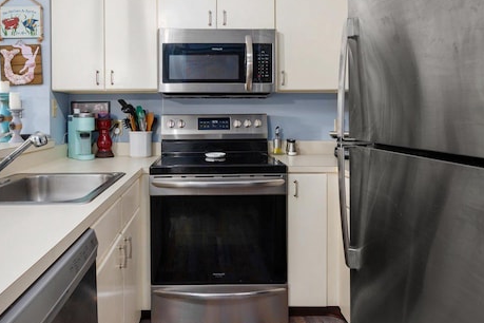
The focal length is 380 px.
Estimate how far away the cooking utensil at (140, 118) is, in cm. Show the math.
Opposite edges: (139, 105), (144, 130)
Physical span ≈ 17.2 cm
Span in the image = sqrt((144 - 139)^2 + (130 - 105)^2) = 25 px
Depth = focal length * physical span / span in the image = 380 * 17.2 / 25 = 261.4 cm
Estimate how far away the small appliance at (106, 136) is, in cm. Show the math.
Opposite edges: (104, 115), (104, 158)
Physical span ≈ 29.0 cm
Span in the image = 158 - 115 = 43 px
Depth = focal length * physical span / span in the image = 380 * 29.0 / 43 = 256.3 cm
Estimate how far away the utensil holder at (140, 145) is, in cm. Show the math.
Opposite edges: (140, 130), (140, 157)
Physical span ≈ 17.6 cm
Span in the image = 157 - 130 = 27 px
Depth = focal length * physical span / span in the image = 380 * 17.6 / 27 = 247.7 cm
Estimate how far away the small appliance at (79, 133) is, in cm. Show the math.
Opposite edges: (81, 112), (81, 159)
Physical span ≈ 30.4 cm
Span in the image = 159 - 112 = 47 px
Depth = focal length * physical span / span in the image = 380 * 30.4 / 47 = 245.8 cm
